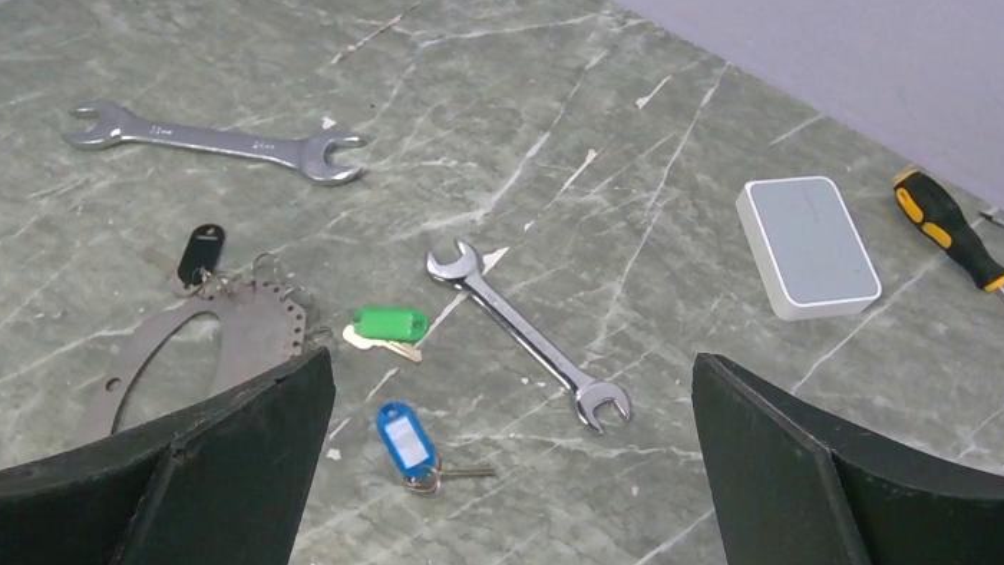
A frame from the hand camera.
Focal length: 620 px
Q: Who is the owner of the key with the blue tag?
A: The photo does not show who owns that key, so I cannot tell.
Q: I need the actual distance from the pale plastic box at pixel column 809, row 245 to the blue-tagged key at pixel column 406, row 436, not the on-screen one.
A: 0.297 m
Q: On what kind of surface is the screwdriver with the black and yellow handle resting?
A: A grey marble-patterned surface
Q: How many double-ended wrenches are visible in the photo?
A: Two wrenches
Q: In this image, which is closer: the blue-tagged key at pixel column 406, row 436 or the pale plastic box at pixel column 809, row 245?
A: the blue-tagged key
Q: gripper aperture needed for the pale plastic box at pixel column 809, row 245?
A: 0.077 m
